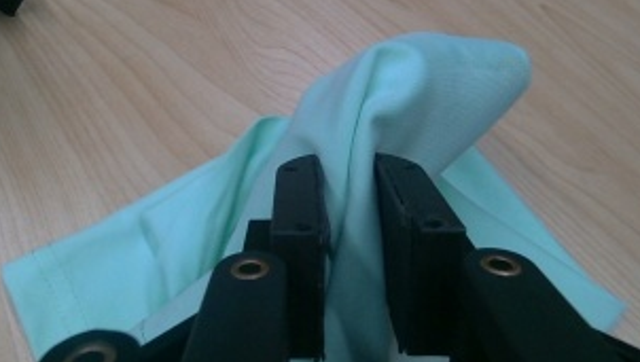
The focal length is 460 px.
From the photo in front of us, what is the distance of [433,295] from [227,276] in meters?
0.034

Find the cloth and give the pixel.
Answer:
[416, 87]

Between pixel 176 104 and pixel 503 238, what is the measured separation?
0.150 metres

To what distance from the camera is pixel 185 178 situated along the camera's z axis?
7.45 inches

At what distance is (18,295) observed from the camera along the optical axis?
165 millimetres

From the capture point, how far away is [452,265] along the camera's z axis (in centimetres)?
7.6

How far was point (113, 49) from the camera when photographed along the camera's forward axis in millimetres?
219

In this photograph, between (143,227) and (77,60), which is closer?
(143,227)

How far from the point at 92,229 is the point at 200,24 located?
11.5cm

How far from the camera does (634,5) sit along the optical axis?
0.832 feet

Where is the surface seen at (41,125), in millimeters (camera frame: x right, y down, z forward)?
(-123, -24, 197)

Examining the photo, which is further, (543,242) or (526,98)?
(526,98)

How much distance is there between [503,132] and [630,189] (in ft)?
0.185

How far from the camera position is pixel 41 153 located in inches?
7.53

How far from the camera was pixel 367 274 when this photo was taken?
94 millimetres

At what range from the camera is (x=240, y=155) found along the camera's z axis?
19.3 cm

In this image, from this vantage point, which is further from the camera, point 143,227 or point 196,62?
point 196,62

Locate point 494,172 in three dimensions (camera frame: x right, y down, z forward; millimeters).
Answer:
(74, -4, 199)
